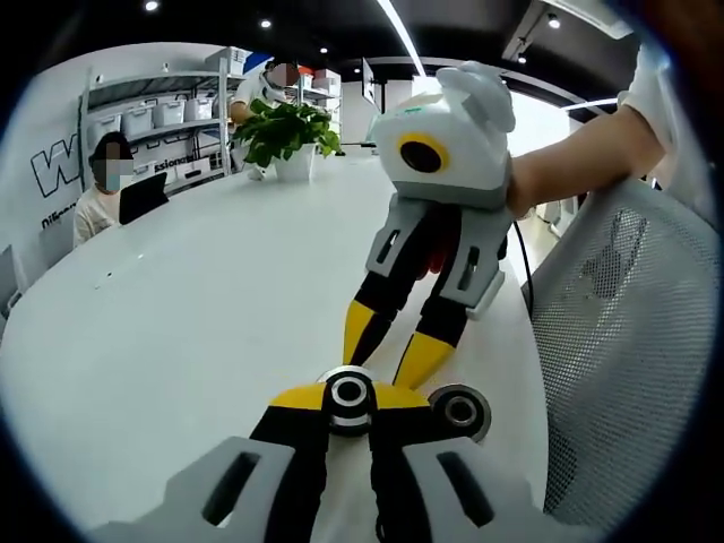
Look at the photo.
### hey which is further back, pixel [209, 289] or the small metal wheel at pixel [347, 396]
Pixel [209, 289].

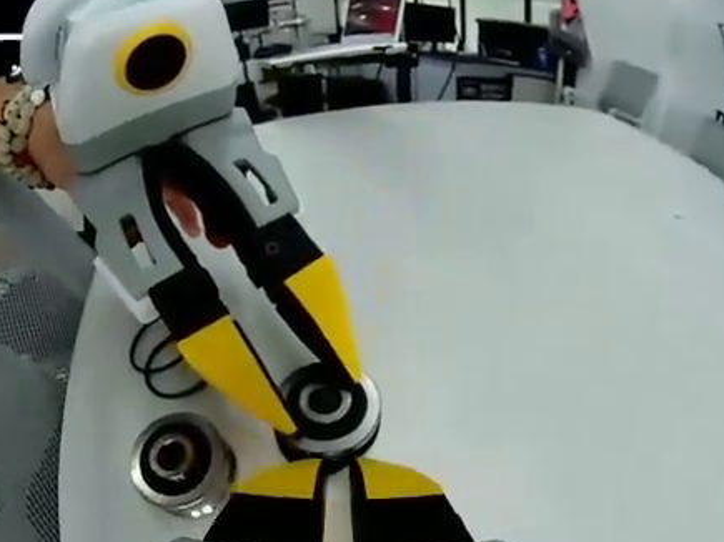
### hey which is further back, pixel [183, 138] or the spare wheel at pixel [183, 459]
Pixel [183, 138].

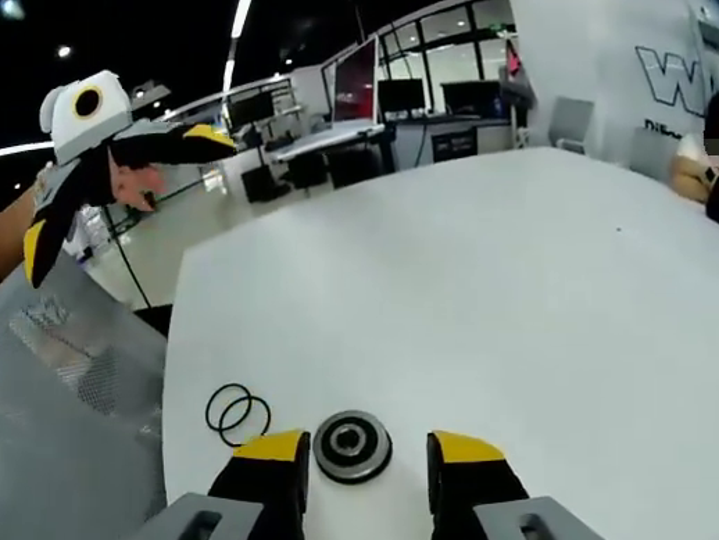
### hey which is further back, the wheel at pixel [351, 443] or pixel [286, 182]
Pixel [286, 182].

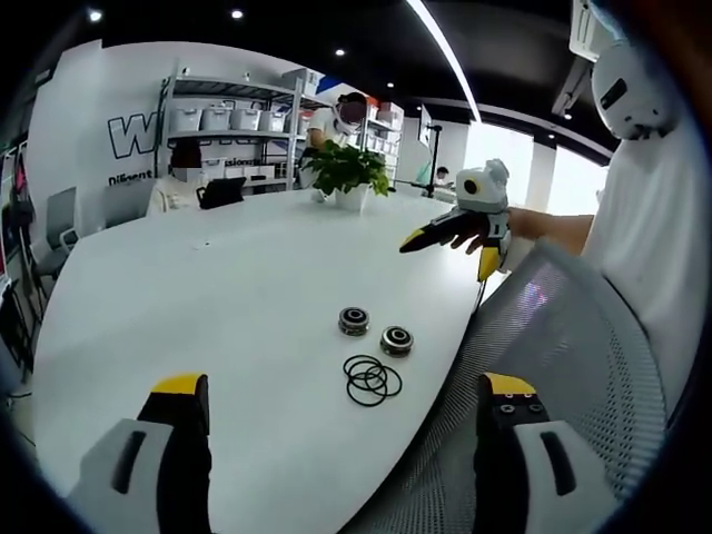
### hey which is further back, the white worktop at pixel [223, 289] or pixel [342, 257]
Pixel [342, 257].

